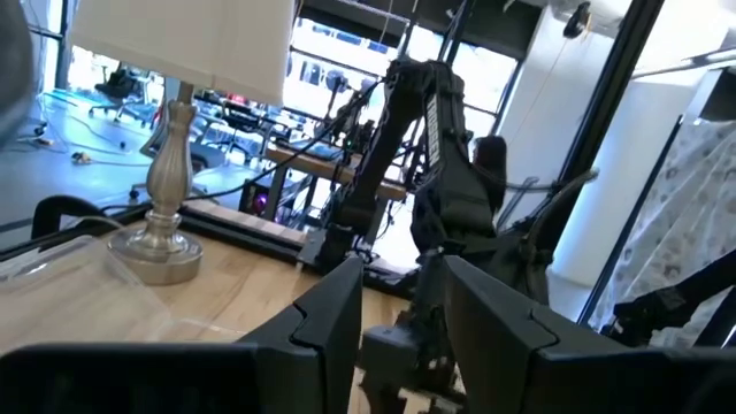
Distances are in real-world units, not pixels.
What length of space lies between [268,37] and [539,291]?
39.8cm

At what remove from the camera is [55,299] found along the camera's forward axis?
425 mm

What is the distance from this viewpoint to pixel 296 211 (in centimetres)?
303.0

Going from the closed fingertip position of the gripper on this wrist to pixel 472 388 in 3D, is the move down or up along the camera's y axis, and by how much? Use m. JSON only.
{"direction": "down", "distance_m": 0.021}

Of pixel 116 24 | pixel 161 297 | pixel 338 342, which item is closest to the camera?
pixel 338 342

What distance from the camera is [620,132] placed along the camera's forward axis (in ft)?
11.275

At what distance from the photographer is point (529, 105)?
3.787m

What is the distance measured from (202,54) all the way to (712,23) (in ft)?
13.327

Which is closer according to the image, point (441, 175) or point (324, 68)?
point (441, 175)

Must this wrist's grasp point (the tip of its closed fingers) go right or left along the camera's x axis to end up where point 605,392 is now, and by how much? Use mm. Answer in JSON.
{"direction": "right", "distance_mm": 17}

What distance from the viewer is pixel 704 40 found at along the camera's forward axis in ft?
9.680

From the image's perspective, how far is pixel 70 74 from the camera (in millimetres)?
4215

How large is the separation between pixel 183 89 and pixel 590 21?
416.8 cm

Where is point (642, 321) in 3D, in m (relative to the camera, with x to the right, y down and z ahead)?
(0.536, 0.218, 0.726)

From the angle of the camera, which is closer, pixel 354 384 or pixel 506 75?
pixel 354 384

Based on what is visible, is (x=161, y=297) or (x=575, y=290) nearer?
(x=161, y=297)

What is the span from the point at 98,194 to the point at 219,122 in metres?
1.375

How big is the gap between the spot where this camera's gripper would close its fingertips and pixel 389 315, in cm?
55.5

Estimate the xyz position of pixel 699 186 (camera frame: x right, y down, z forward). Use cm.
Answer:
(211.5, -15.3, 236.5)

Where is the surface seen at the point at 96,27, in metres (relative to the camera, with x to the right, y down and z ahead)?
(-0.279, -0.187, 0.374)

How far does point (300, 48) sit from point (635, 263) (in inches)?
159.60

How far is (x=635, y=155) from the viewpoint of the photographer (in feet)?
10.644

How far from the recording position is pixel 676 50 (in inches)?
123.52

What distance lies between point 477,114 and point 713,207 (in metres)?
2.177

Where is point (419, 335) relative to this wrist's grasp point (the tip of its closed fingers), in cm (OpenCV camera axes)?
(3.1, 8.6, 20.4)

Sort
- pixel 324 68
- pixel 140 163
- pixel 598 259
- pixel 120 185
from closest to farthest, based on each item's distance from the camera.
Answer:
pixel 120 185 → pixel 598 259 → pixel 140 163 → pixel 324 68

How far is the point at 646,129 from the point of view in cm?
321.8
